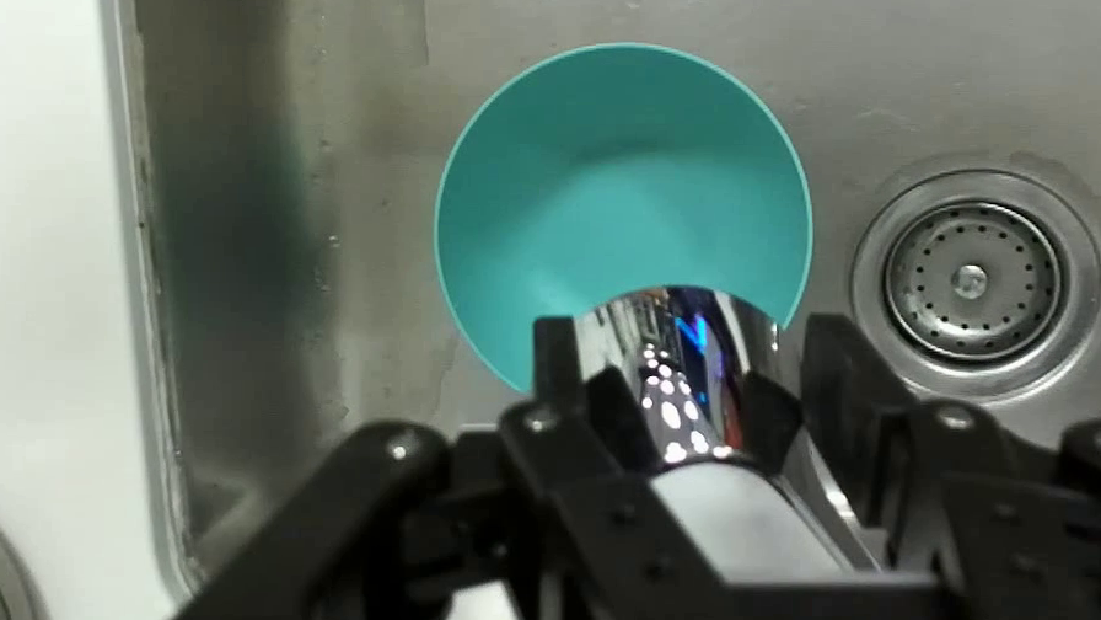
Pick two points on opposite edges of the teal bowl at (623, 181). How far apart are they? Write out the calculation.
Actual size ≈ 16.6 cm
Edges: (435, 248), (796, 157)
Apparent size = sqrt((796 - 435)^2 + (248 - 157)^2) = 372 px
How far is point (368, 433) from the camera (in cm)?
12.0
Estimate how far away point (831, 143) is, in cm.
44.7
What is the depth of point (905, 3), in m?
0.430
